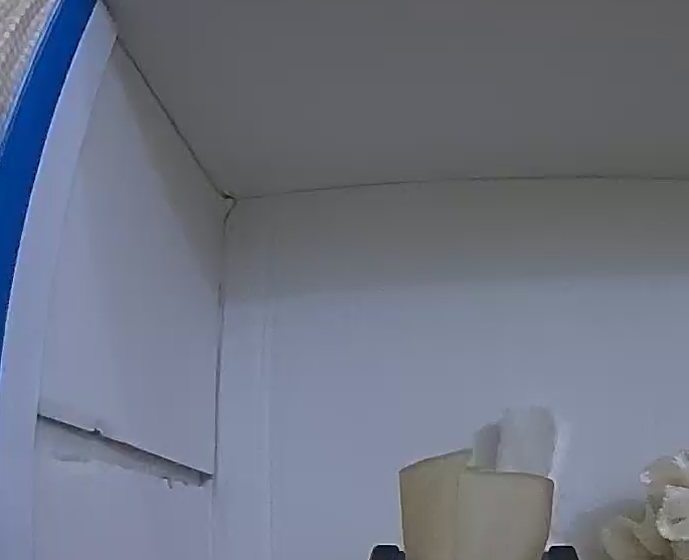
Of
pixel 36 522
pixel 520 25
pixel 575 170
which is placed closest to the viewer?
pixel 36 522

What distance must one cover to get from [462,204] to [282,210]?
0.224 feet

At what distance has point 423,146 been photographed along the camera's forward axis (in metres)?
0.212

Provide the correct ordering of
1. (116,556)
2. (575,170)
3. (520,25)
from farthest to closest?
(575,170) > (520,25) > (116,556)

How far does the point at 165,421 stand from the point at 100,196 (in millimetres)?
68

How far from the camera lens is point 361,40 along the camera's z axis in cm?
16.8

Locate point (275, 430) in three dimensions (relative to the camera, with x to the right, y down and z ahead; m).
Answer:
(-0.024, 0.050, 0.204)

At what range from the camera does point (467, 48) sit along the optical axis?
0.169 m

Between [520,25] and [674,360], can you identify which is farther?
[674,360]

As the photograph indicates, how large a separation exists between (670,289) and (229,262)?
6.34 inches

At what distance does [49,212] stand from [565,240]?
166mm

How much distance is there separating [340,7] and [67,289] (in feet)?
0.321

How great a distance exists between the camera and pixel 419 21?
16.1 cm

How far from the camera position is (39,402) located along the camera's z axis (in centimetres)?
11.7

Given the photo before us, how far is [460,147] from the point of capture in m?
0.212

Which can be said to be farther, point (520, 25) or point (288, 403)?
point (288, 403)

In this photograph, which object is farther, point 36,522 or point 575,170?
point 575,170

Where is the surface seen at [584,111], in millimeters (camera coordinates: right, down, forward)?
(75, -58, 187)

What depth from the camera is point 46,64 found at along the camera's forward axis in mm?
130

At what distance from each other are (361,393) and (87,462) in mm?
98

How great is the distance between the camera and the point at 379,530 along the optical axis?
18.2 centimetres

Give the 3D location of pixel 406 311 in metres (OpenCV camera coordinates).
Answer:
(0.021, 0.011, 0.212)

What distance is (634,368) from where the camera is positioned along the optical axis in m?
0.186
